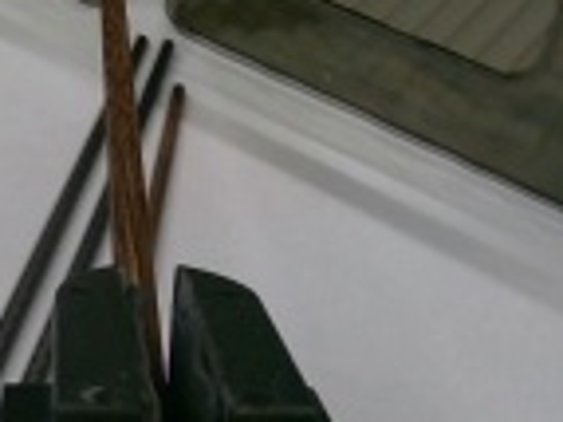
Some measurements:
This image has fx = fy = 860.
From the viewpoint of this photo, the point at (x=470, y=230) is 23.5 cm away.
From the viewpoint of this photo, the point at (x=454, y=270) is 22.6 cm away.
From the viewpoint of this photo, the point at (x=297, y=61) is 26.2 cm away.
